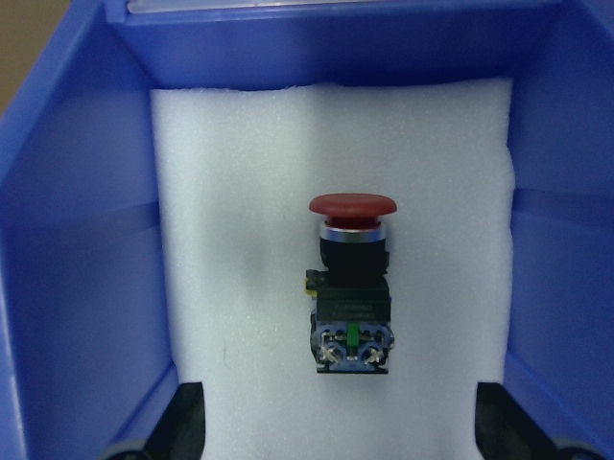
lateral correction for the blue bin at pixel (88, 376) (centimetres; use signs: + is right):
-8.9
